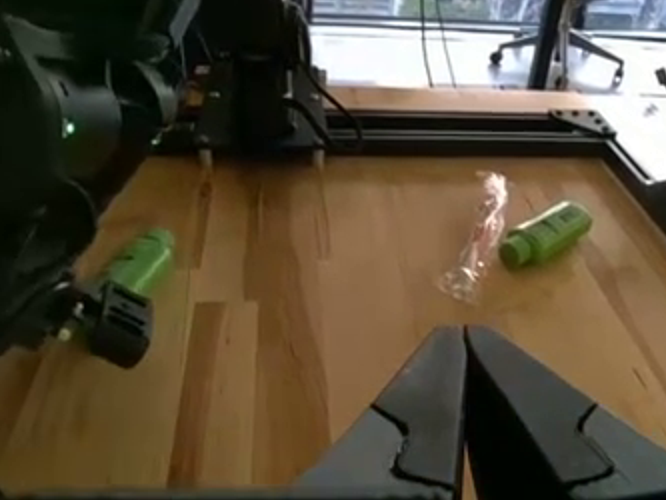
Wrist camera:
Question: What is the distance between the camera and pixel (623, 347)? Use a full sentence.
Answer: Measured from the camera, pixel (623, 347) is 17.6 in away.

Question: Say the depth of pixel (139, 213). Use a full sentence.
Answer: The estimated depth of pixel (139, 213) from the camera is 22.4 in.

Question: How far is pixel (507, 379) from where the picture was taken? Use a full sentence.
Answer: The distance from the camera to pixel (507, 379) is 3.2 in.

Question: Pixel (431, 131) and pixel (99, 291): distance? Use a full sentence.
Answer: Measured in 3D, the distance from pixel (431, 131) to pixel (99, 291) is 16.1 in.

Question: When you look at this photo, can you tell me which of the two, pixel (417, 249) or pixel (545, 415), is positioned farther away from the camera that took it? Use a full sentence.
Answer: Comparing pixel (545, 415) and pixel (417, 249), the more distant object is pixel (417, 249).

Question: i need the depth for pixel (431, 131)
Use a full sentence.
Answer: The camera's distance to pixel (431, 131) comes out to 27.2 in.

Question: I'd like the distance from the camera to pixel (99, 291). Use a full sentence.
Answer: In camera coordinates, pixel (99, 291) has a depth of 15.9 in.

